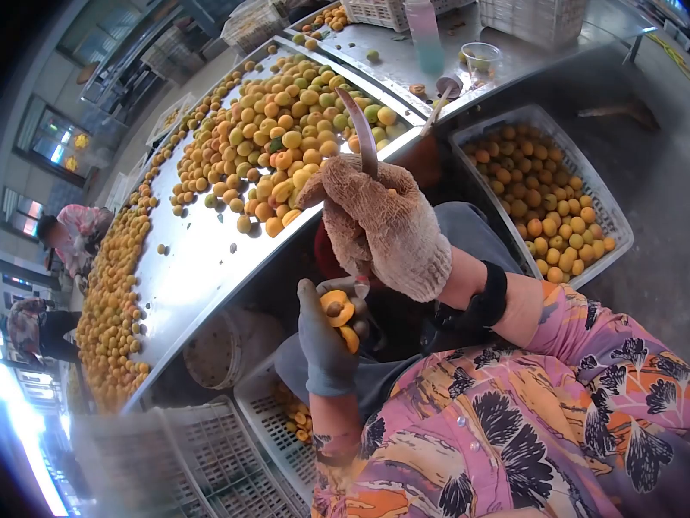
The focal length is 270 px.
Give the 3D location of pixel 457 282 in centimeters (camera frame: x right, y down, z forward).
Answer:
(8.5, 1.8, 19.0)

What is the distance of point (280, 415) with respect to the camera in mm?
762

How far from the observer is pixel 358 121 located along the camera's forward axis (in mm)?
152

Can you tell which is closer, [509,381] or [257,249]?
[509,381]

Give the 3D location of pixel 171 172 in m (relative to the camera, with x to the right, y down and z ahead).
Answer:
(-0.794, -0.393, 0.975)

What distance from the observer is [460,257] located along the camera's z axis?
0.20 metres

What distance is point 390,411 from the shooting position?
0.855 feet

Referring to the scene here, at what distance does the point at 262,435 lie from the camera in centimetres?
63.6

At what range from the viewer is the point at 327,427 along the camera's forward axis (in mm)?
273

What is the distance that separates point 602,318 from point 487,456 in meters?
0.17

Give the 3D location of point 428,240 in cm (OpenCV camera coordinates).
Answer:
(5.8, -1.3, 17.9)

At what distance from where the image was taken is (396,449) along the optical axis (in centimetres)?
21.0

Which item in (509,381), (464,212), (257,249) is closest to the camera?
(509,381)

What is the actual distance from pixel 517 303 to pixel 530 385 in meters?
0.07

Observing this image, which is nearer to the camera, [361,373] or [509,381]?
[509,381]

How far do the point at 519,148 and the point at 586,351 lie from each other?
682 mm

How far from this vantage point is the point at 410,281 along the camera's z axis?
19.3cm

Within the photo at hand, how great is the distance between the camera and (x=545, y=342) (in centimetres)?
17.9

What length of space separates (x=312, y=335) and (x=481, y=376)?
0.18 metres

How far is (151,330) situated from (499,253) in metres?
1.11

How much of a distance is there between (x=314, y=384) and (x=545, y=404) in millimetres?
236

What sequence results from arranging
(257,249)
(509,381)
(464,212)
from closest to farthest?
(509,381), (464,212), (257,249)
